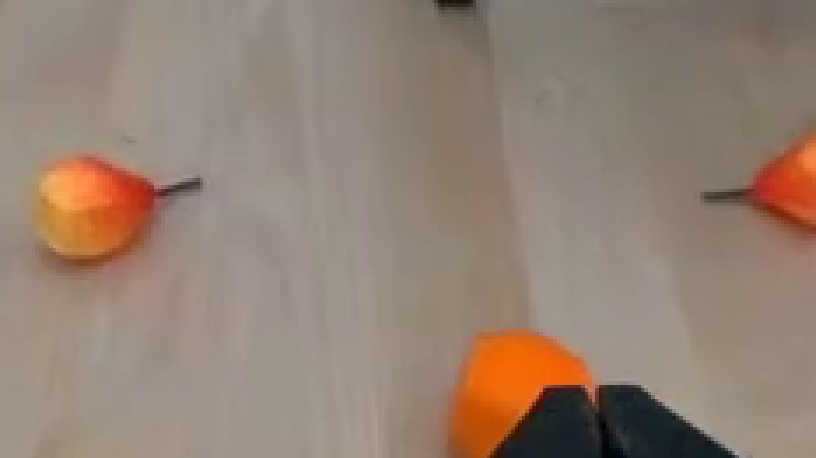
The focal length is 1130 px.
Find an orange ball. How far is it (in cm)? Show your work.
Location: (516, 368)
Opposite edges: (449, 419), (565, 348)
Span in pixels = √((565 - 449)² + (419 - 348)²) = 136 px
True span ≈ 3.6 cm
Depth = focal length · true span / span in pixels = 1130 · 3.6 / 136 = 29.9 cm
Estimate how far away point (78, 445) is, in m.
0.307
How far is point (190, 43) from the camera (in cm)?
42.5
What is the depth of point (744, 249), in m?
0.371
